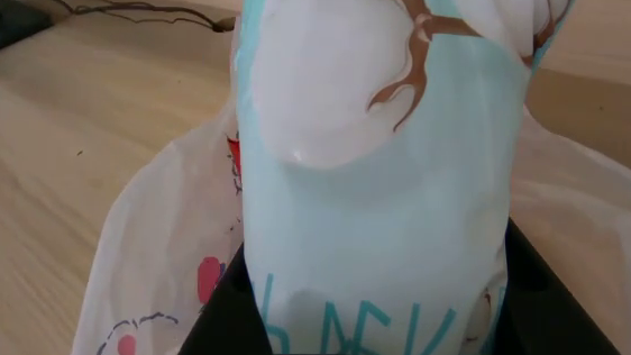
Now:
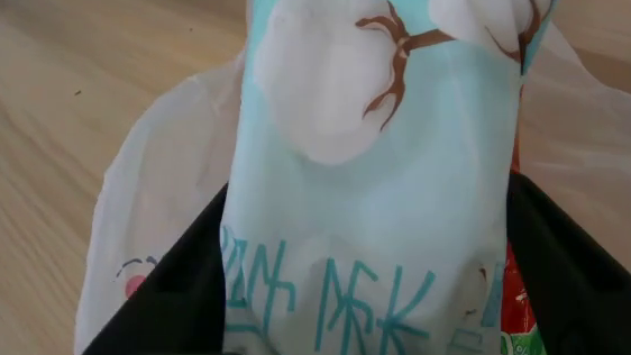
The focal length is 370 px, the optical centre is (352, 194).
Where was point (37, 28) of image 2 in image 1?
[38, 95]
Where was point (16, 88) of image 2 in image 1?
[22, 154]
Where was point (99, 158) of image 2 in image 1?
[104, 214]
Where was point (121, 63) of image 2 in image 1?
[118, 120]
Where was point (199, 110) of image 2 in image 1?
[190, 173]
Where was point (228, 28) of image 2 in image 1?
[214, 77]
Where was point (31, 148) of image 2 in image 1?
[41, 210]
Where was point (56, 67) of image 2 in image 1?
[58, 131]
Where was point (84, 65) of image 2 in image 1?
[84, 126]
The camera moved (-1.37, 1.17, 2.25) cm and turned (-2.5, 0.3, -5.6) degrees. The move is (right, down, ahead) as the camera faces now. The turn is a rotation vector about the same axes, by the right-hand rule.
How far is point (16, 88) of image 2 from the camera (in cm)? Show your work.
Same point in image 1: (22, 154)
Lens distortion: small
Corrected for the turn = (22, 154) rotated by (2.5, -0.3, 5.6) degrees = (22, 105)
Shift in y = 105 - 88 = 17 px
Pixels from centre = 105 - 194 = -89 px
Depth = (focal length * move down - pixels from centre * move ahead) / shift = (370 * 1.17 - (-89) * 2.25) / 17 = (432.9 - (-200.25)) / 17 = 633.15 / 17 = 37.2 cm
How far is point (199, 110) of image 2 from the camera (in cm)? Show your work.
Same point in image 1: (190, 173)
Lens distortion: small
Corrected for the turn = (190, 173) rotated by (2.5, -0.3, 5.6) degrees = (191, 141)
Shift in y = 141 - 110 = 31 px
Pixels from centre = 141 - 194 = -53 px
Depth = (focal length * move down - pixels from centre * move ahead) / shift = (370 * 1.17 - (-53) * 2.25) / 31 = (432.9 - (-119.25)) / 31 = 552.15 / 31 = 17.8 cm
